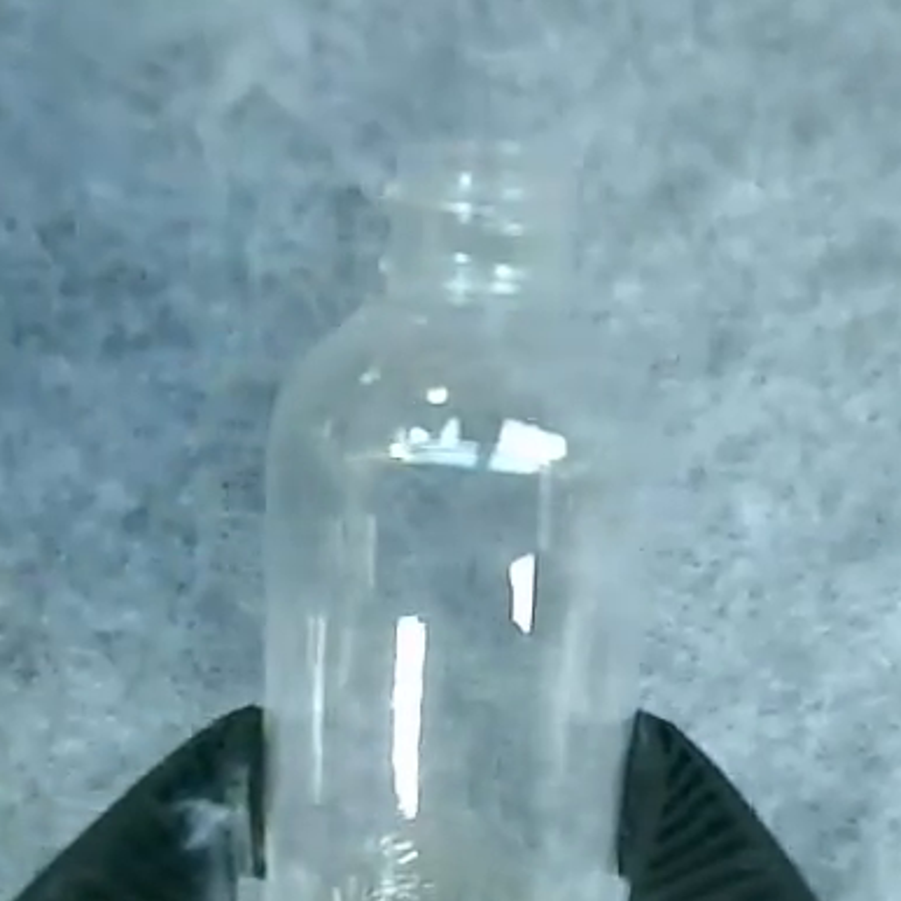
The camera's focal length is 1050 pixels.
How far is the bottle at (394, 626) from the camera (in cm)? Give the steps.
Actual size ≈ 4.6 cm
Endpoints: (268, 625), (627, 629)
Size in the image = √((627 - 268)² + (629 - 625)²) = 359 px
Distance from the camera = focal length × actual size / size in the image = 1050 × 4.6 / 359 = 13.5 cm
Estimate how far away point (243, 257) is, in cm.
12.2
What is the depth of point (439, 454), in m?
0.121
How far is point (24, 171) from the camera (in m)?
0.118
